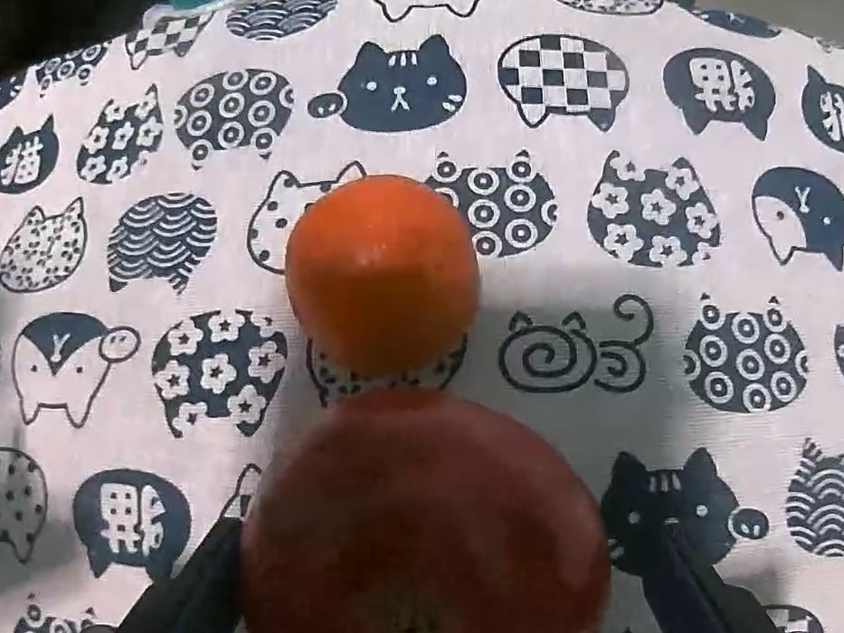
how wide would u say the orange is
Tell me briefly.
Close to 4.2 cm.
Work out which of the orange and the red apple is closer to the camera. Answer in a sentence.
The red apple is closer to the camera.
